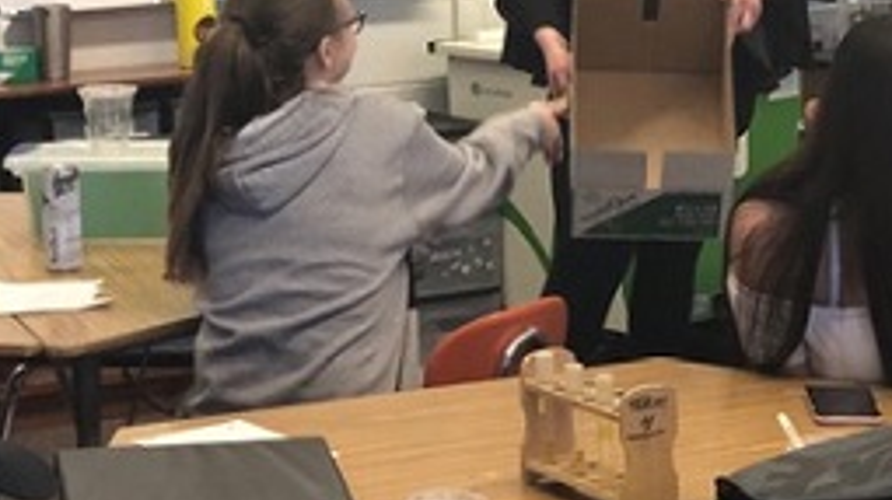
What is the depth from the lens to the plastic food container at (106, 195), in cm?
437.5
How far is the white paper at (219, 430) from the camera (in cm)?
314.6
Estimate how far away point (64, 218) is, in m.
4.16
